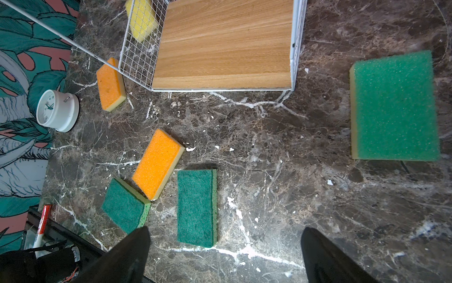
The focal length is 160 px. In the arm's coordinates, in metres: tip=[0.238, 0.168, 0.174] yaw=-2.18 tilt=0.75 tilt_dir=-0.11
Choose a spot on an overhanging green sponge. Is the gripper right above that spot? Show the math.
Overhanging green sponge: pixel (126, 205)
Going straight down, the gripper lands at: (267, 200)
Gap right in the picture: about -0.288 m
Gap up in the picture: about -0.026 m
Picture right, in the arm's axes = (cos(yaw), sin(yaw)) = (cos(-2.18), sin(-2.18)) = (-0.572, -0.820)
Picture up, in the arm's axes = (-sin(yaw), cos(yaw)) = (0.820, -0.572)
Move = gap right * picture right + gap up * picture up = -0.288 * (-0.572, -0.820) + (-0.026) * (0.820, -0.572) = (0.143, 0.251) m
New position = tip + move = (0.238, 0.168) + (0.143, 0.251) = (0.381, 0.419) m
Length of the move = sqrt(0.143^2 + 0.251^2) = 0.289 m
Lined up (within 0.02 m)? 0.289 >= 0.02, so no
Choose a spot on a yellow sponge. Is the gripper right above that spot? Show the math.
Yellow sponge: pixel (163, 151)
Going straight down, the gripper lands at: (267, 200)
Gap right in the picture: about -0.192 m
Gap up in the picture: about 0.076 m
Picture right, in the arm's axes = (cos(yaw), sin(yaw)) = (cos(-2.18), sin(-2.18)) = (-0.572, -0.820)
Picture up, in the arm's axes = (-sin(yaw), cos(yaw)) = (0.820, -0.572)
Move = gap right * picture right + gap up * picture up = -0.192 * (-0.572, -0.820) + 0.076 * (0.820, -0.572) = (0.172, 0.114) m
New position = tip + move = (0.238, 0.168) + (0.172, 0.114) = (0.410, 0.282) m
Length of the move = sqrt(0.172^2 + 0.114^2) = 0.206 m
Lined up (within 0.02 m)? 0.206 >= 0.02, so no
